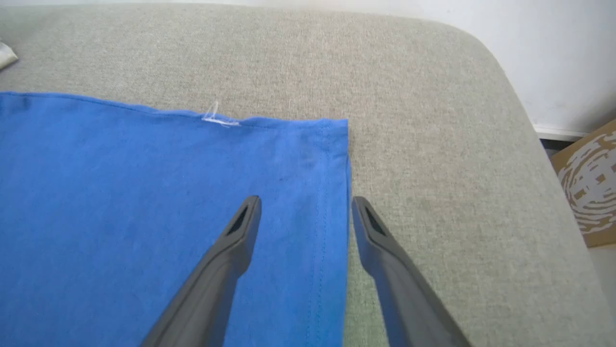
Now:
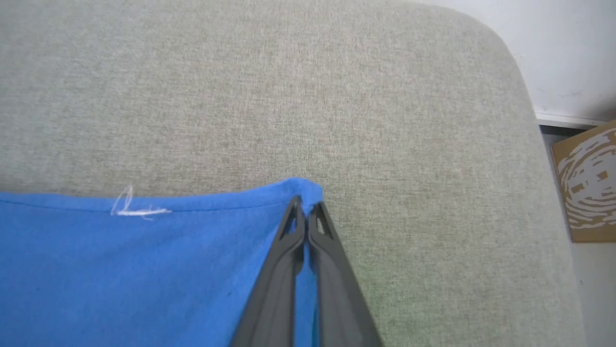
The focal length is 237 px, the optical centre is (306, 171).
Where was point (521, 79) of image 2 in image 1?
[497, 61]
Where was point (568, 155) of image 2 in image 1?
[565, 165]
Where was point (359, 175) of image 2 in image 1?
[376, 104]
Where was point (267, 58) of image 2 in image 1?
[303, 39]
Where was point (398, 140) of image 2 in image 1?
[404, 86]
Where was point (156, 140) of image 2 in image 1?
[226, 78]
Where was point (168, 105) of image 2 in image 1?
[234, 60]
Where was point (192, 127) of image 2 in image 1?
[252, 72]
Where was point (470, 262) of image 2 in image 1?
[472, 165]
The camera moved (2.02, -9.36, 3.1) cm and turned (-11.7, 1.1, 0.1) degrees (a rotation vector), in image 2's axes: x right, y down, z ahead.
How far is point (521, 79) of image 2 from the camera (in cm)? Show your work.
Match in image 1: (497, 61)
Lens distortion: too large to triangulate
Estimated depth ~ 20.1 cm
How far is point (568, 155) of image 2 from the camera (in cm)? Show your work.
Match in image 1: (565, 165)
Lens distortion: too large to triangulate
Estimated depth ~ 51.9 cm
